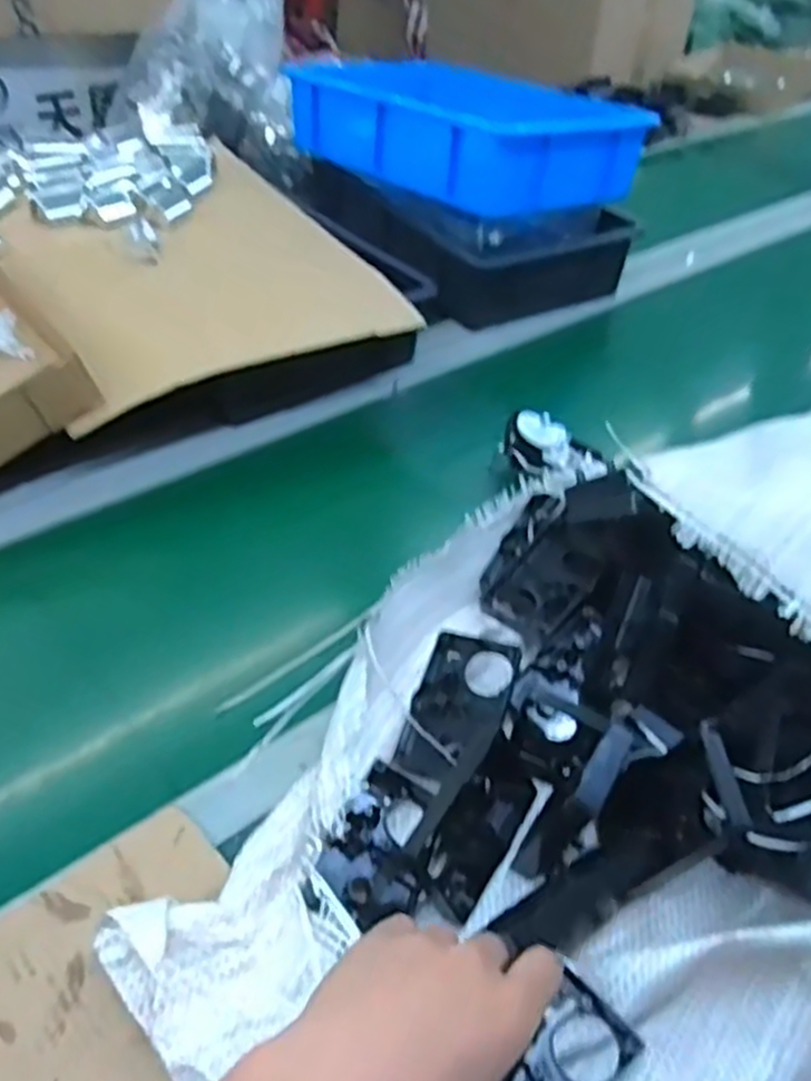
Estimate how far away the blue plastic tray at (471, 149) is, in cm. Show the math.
Opposite edges: (285, 76), (641, 156)
True size: about 45.0 cm
Size in the image = sqrt((641 - 285)^2 + (156 - 76)^2) = 365 px
Focal length: about 810 px
Depth = focal length * true size / size in the image = 810 * 45.0 / 365 = 99.9 cm
